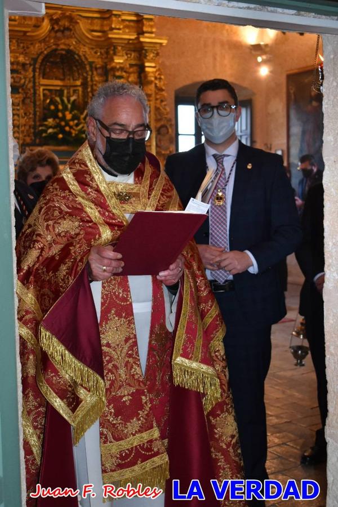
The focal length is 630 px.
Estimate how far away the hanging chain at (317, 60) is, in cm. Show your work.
Edges: (319, 35), (316, 92)
Actual span ≈ 24.9 cm
Apparent span = √((319 - 316)² + (92 - 35)²) = 57 px
Depth = focal length × actual span / apparent span = 630 × 24.9 / 57 = 275.2 cm
